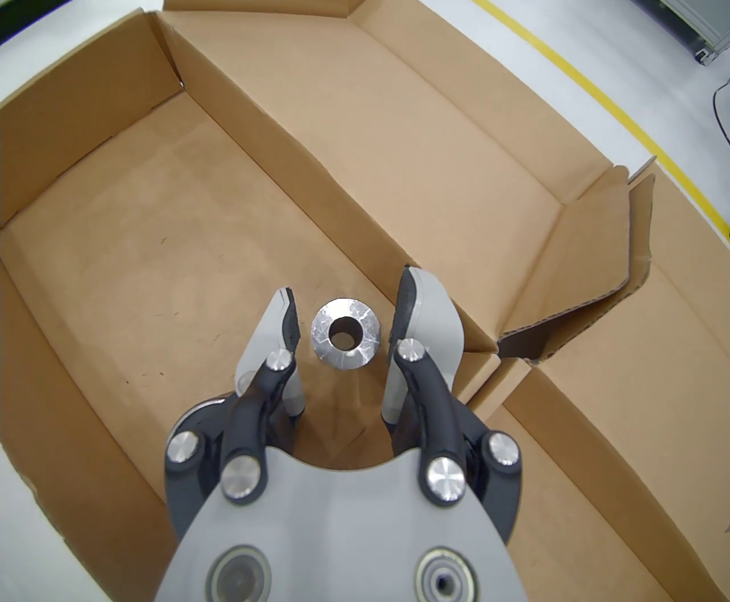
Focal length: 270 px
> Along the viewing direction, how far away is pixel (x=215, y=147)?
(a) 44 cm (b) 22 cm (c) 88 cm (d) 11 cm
(b) 22 cm
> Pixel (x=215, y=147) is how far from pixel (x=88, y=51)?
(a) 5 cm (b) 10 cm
(b) 10 cm
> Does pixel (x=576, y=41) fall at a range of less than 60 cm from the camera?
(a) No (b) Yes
(a) No
